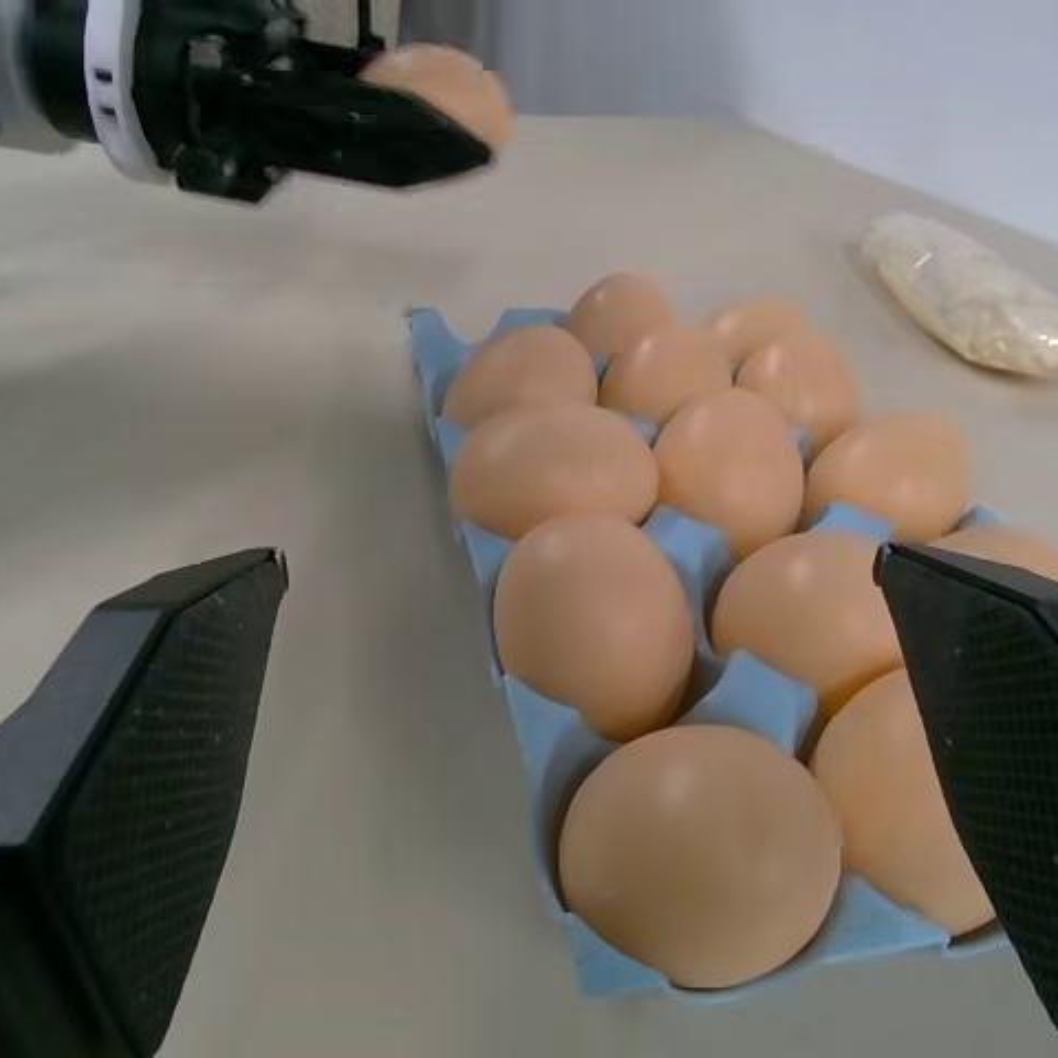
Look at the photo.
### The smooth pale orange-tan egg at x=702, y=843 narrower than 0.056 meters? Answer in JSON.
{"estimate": true}

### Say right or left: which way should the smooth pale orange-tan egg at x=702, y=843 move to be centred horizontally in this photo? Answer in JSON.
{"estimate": "left"}

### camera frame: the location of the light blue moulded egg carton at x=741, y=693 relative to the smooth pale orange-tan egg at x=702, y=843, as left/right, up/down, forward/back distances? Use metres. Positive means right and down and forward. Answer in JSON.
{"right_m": 0.013, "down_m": -0.018, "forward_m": 0.031}

